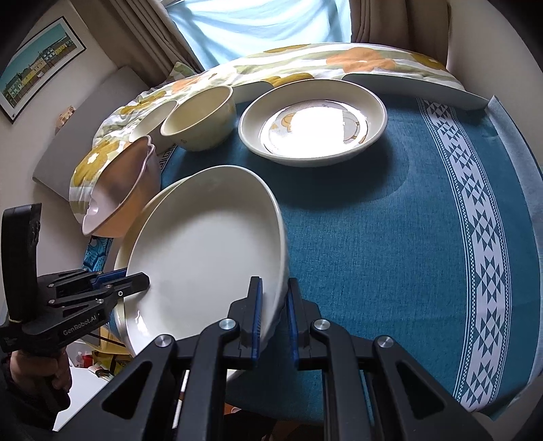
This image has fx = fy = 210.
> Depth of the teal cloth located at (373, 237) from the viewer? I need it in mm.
160 millimeters
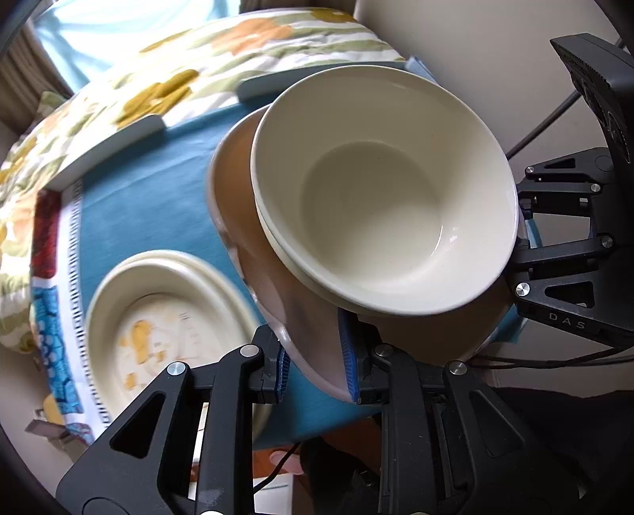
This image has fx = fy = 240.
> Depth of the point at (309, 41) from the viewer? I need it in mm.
627 millimeters
